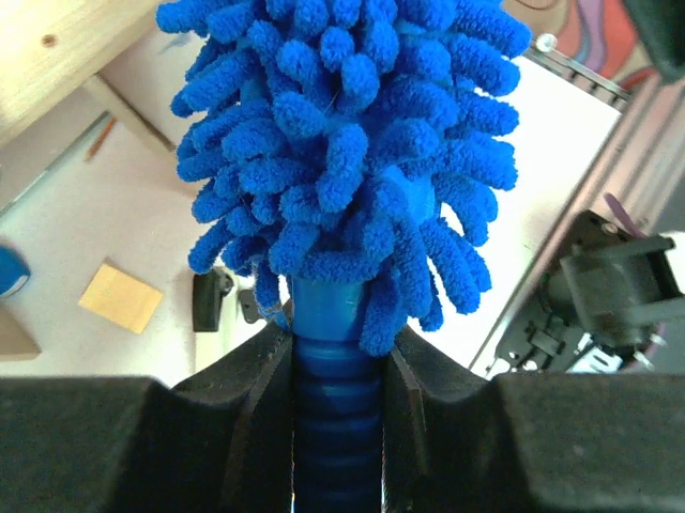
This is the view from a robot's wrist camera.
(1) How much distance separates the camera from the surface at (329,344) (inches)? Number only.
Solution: 4.2
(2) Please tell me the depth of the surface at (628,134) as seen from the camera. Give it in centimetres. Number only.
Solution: 50.4
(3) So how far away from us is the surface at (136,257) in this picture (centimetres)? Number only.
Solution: 47.7
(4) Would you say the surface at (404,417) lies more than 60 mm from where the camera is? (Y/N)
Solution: Y.
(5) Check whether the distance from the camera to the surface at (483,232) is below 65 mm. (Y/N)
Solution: N.
